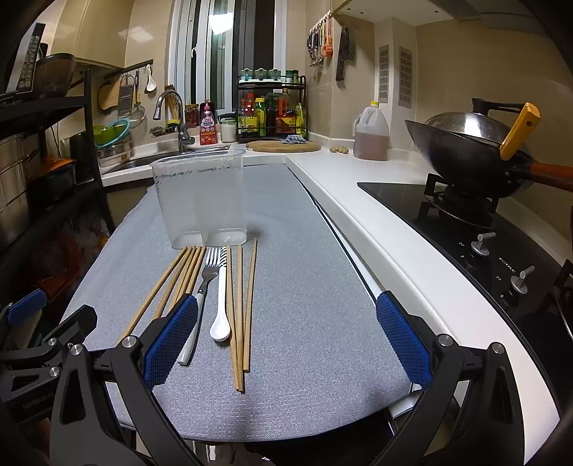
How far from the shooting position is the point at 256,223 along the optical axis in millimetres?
432

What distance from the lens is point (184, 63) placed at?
1.018 metres

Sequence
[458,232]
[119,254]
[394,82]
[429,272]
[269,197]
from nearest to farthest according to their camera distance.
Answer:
[429,272], [458,232], [119,254], [269,197], [394,82]

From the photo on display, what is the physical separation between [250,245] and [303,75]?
1165mm

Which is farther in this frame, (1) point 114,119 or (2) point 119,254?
(1) point 114,119

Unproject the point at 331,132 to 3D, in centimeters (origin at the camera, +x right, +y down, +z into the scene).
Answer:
(20.6, -46.2, 89.9)

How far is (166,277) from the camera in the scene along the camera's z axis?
0.291m

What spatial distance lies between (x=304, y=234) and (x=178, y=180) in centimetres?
23.5

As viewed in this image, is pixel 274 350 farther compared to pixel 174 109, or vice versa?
pixel 174 109

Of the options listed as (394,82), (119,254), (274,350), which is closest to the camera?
(274,350)

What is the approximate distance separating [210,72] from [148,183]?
0.915 meters

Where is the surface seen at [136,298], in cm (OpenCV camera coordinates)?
(-21.1, 8.9, 24.8)

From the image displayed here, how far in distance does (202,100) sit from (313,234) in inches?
51.70

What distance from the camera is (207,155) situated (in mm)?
298

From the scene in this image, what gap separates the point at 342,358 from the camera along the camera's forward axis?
19.3cm

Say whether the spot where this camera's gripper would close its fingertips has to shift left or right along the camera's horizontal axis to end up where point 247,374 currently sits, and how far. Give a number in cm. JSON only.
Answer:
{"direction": "left", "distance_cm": 3.8}

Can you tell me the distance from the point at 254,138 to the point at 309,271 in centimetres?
103.6

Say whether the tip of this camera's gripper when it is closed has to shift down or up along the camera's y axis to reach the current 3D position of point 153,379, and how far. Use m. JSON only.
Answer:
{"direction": "down", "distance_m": 0.017}

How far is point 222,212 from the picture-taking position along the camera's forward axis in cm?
34.5

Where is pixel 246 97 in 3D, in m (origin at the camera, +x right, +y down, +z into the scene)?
(-0.225, -0.774, 1.053)

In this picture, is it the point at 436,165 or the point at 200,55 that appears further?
the point at 200,55

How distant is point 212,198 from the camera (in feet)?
1.085

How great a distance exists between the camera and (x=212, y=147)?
1139mm

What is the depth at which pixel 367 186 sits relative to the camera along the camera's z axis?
473mm

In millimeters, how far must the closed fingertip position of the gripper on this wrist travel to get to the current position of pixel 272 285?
164

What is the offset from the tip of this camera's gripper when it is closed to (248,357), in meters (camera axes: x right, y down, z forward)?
(-0.039, 0.085, 0.064)

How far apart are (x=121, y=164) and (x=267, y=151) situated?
35.94 inches
